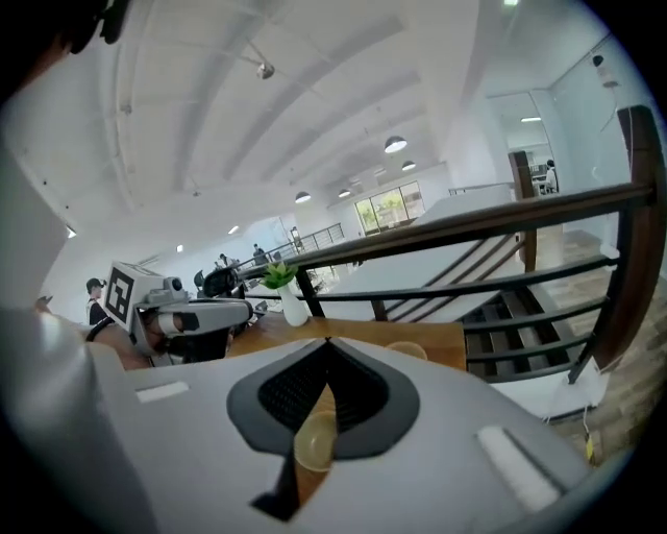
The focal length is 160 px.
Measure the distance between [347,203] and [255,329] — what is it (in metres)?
7.08

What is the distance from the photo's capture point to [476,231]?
35.0cm

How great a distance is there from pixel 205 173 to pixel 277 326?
5133mm

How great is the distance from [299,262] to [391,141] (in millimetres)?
3760

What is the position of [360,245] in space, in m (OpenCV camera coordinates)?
(0.110, -0.054, 0.577)

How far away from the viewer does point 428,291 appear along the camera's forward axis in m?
0.50

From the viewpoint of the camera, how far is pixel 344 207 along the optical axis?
7156 millimetres

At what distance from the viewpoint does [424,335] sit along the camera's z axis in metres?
0.41

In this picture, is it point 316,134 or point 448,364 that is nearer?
point 448,364

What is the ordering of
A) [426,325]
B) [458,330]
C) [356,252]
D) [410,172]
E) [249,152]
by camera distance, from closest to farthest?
[458,330] < [426,325] < [356,252] < [249,152] < [410,172]

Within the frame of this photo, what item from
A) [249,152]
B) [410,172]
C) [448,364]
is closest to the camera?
[448,364]

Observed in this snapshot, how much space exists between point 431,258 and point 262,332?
6.504ft

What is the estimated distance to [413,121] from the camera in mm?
3762

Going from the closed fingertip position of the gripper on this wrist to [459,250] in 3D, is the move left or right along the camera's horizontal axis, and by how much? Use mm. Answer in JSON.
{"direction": "right", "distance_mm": 1531}

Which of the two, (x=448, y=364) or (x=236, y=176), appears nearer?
(x=448, y=364)

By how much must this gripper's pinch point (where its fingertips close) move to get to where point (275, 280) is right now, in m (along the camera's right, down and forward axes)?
(-0.228, 0.032, 0.551)

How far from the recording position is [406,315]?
2.16 metres

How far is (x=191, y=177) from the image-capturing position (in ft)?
10.86

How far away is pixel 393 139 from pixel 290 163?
3405 millimetres

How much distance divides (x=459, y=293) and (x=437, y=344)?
203 mm

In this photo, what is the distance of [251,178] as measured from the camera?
4.90 meters

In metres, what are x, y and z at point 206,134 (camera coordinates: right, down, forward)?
(-2.646, -2.709, 2.311)

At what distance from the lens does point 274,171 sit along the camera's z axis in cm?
496.2

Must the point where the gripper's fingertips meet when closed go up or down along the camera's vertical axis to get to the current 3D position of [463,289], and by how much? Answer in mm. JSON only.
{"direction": "down", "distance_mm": 44}

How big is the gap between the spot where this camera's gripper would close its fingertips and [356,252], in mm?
502

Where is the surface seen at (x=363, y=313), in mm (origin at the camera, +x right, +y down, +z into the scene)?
(570, 922, 2638)

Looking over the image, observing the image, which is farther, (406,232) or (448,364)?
(406,232)
